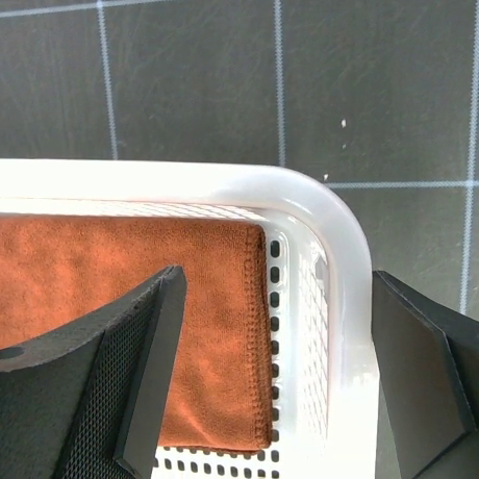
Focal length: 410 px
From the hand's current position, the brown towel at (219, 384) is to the left.
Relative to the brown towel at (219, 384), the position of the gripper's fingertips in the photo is higher.
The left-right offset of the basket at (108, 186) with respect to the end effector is 6.1 cm left.
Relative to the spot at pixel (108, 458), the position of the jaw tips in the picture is higher.
